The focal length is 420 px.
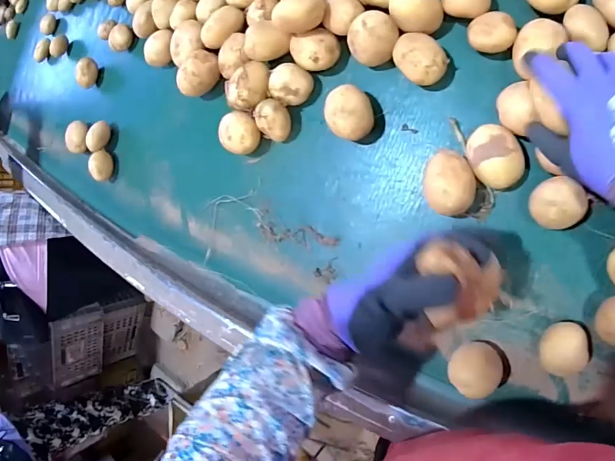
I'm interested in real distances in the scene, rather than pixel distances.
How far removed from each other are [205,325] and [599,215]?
0.473 meters

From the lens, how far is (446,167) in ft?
1.233

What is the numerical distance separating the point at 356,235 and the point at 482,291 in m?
0.192

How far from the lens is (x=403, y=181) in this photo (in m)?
0.444

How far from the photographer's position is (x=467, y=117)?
0.419m

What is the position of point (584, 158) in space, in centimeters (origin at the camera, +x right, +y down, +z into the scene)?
(20.4, -5.7, 26.4)

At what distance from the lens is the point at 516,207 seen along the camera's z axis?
386 mm

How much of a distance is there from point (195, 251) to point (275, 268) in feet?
0.451

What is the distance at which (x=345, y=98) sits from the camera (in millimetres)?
427

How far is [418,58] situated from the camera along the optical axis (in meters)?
0.387

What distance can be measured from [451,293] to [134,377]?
6.609 feet

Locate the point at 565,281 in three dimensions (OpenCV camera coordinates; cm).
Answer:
(25.4, 5.1, 36.1)

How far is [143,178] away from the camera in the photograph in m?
0.649

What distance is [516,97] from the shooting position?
0.342 metres

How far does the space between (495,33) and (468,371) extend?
1.100 ft

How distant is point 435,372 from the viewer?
1.401 feet

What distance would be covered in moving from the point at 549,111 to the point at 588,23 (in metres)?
0.124

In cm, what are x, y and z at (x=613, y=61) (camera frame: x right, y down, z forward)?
(23.1, -14.1, 24.9)
